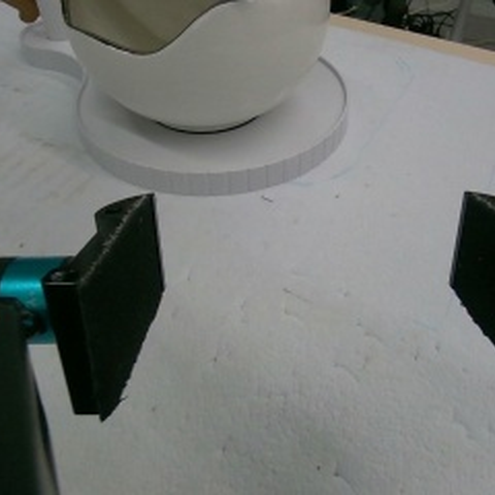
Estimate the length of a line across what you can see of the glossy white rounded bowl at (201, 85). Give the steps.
Actual size ≈ 11.2 cm
Edges: (97, 86), (319, 50)
Size in the image = √((319 − 97)² + (86 − 50)²) = 225 px
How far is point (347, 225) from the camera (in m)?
0.222
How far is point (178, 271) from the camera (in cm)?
20.0
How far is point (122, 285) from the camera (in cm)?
9.0
